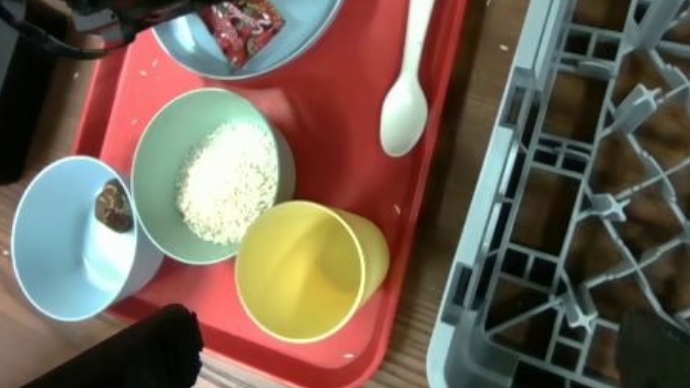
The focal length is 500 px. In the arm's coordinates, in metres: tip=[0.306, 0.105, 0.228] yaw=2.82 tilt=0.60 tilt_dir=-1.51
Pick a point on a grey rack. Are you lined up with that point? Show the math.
Grey rack: pixel (499, 381)
Where the gripper would land if lowered straight down: (479, 259)
Gap right in the image ~ 0.006 m
Gap up in the image ~ -0.066 m
Image right, in the arm's axes = (cos(yaw), sin(yaw)) = (cos(2.82), sin(2.82)) = (-0.949, 0.316)
Image up, in the arm's axes = (-sin(yaw), cos(yaw)) = (-0.316, -0.949)
Move = gap right * image right + gap up * image up = 0.006 * (-0.949, 0.316) + (-0.066) * (-0.316, -0.949) = (0.015, 0.065) m
Target = tip + move = (0.306, 0.105) + (0.015, 0.065) = (0.321, 0.170) m
Length of the move = sqrt(0.015**2 + 0.065**2) = 0.067 m
Lined up (within 0.02 m)? 0.067 >= 0.02, so no
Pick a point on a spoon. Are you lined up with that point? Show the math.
Spoon: pixel (404, 105)
Where the gripper would land if lowered straight down: (479, 259)
Gap right in the image ~ -0.060 m
Gap up in the image ~ 0.094 m
Image right, in the arm's axes = (cos(yaw), sin(yaw)) = (cos(2.82), sin(2.82)) = (-0.949, 0.316)
Image up, in the arm's axes = (-sin(yaw), cos(yaw)) = (-0.316, -0.949)
Move = gap right * image right + gap up * image up = -0.060 * (-0.949, 0.316) + 0.094 * (-0.316, -0.949) = (0.027, -0.108) m
Target = tip + move = (0.306, 0.105) + (0.027, -0.108) = (0.333, -0.003) m
Length of the move = sqrt(0.027**2 + (-0.108)**2) = 0.111 m
Lined up (within 0.02 m)? 0.111 >= 0.02, so no
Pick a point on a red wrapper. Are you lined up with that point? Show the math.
Red wrapper: pixel (244, 20)
Where the gripper would land if lowered straight down: (479, 259)
Gap right in the image ~ -0.183 m
Gap up in the image ~ 0.163 m
Image right, in the arm's axes = (cos(yaw), sin(yaw)) = (cos(2.82), sin(2.82)) = (-0.949, 0.316)
Image up, in the arm's axes = (-sin(yaw), cos(yaw)) = (-0.316, -0.949)
Move = gap right * image right + gap up * image up = -0.183 * (-0.949, 0.316) + 0.163 * (-0.316, -0.949) = (0.122, -0.213) m
Target = tip + move = (0.306, 0.105) + (0.122, -0.213) = (0.428, -0.108) m
Length of the move = sqrt(0.122**2 + (-0.213)**2) = 0.245 m
Lined up (within 0.02 m)? 0.245 >= 0.02, so no
